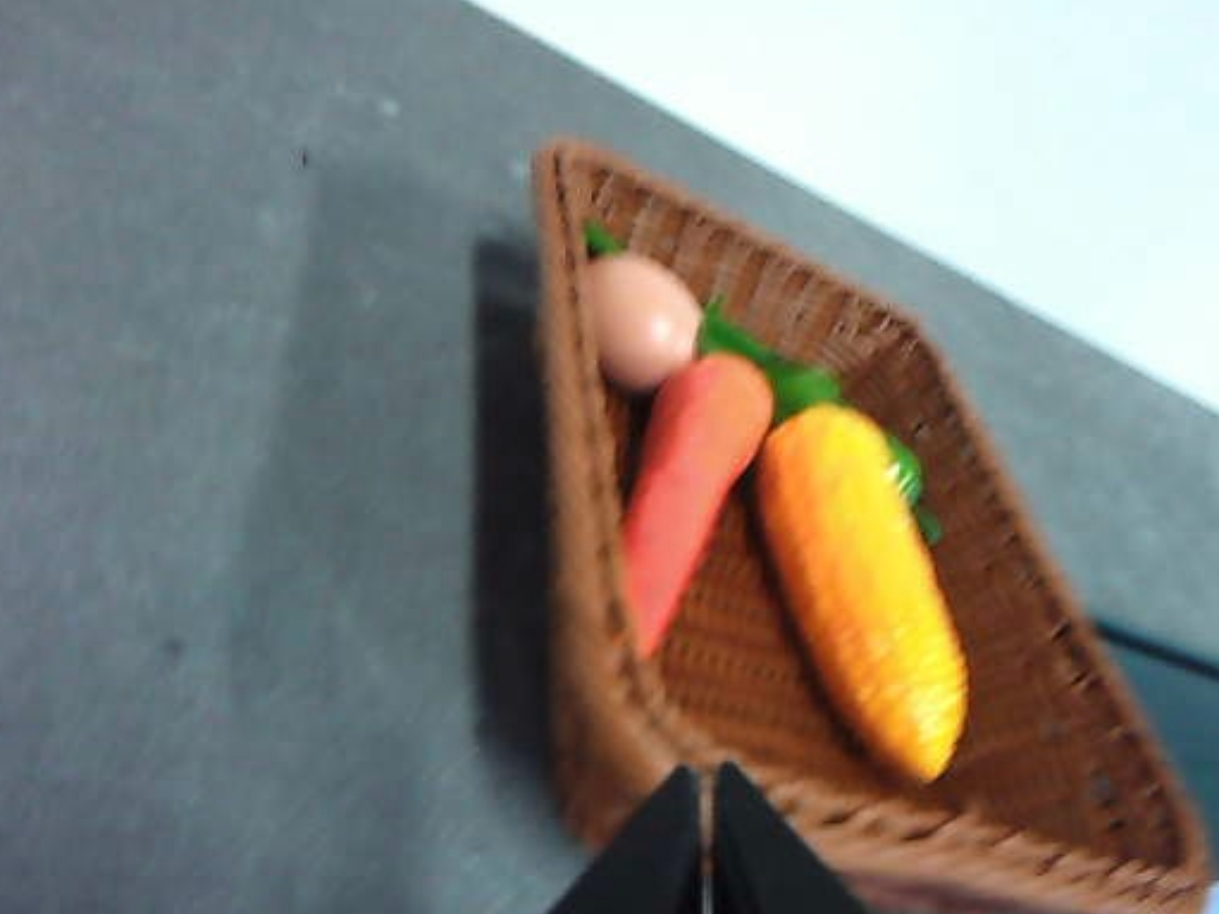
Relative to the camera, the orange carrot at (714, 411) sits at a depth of 35.4cm.
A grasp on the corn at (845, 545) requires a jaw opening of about 4.6cm.
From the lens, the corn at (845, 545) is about 33.8cm away.
